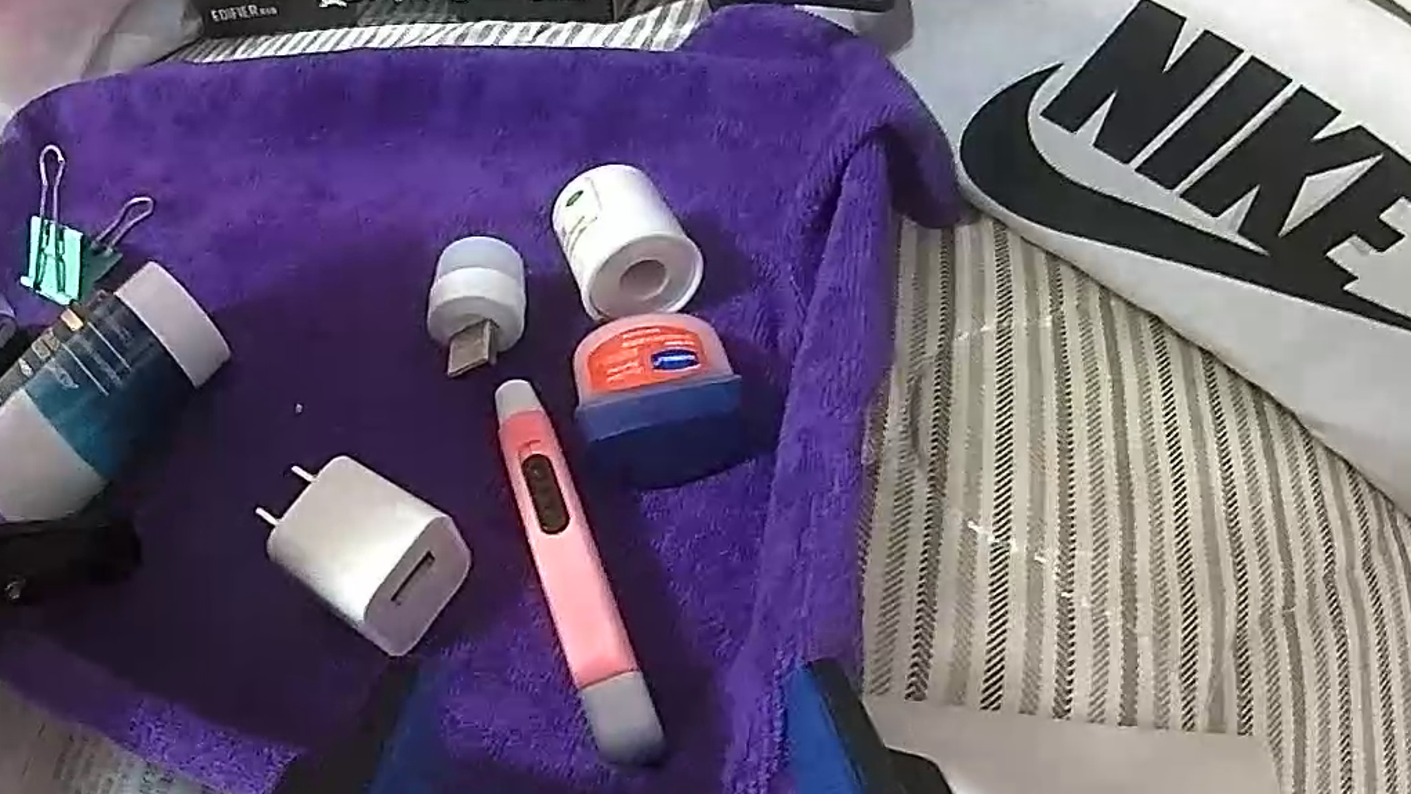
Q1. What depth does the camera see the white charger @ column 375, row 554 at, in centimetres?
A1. About 15.5 centimetres.

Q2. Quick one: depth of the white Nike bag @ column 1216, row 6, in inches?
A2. 4.9 inches, roughly.

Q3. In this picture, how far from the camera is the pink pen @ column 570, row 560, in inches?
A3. Depth: 6.4 inches.

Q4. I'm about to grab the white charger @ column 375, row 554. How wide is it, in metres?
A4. Around 0.038 metres, I'd say.

